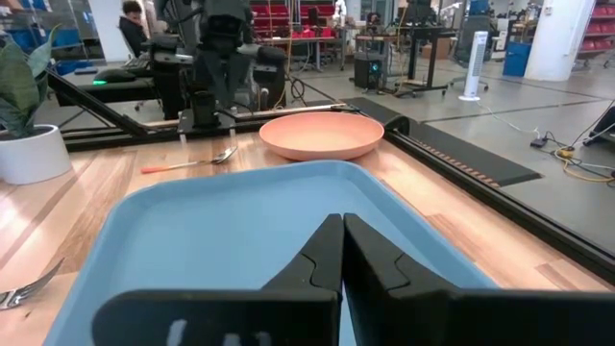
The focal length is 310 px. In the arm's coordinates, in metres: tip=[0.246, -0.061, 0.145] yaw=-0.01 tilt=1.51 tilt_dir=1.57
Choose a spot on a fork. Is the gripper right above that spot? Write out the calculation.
Fork: pixel (17, 298)
Going straight down, the gripper lands: below the image
Gap right in the image ~ -0.280 m
Gap up in the image ~ 0.117 m
Image right, in the arm's axes = (cos(yaw), sin(yaw)) = (cos(-0.01), sin(-0.01)) = (1.000, -0.010)
Image up, in the arm's axes = (-sin(yaw), cos(yaw)) = (0.010, 1.000)
Move = gap right * image right + gap up * image up = -0.280 * (1.000, -0.010) + 0.117 * (0.010, 1.000) = (-0.279, 0.120) m
Target = tip + move = (0.246, -0.061) + (-0.279, 0.120) = (-0.033, 0.059) m
Length of the move = sqrt((-0.279)**2 + 0.120**2) = 0.304 m
Lined up (within 0.02 m)? 0.304 >= 0.02, so no
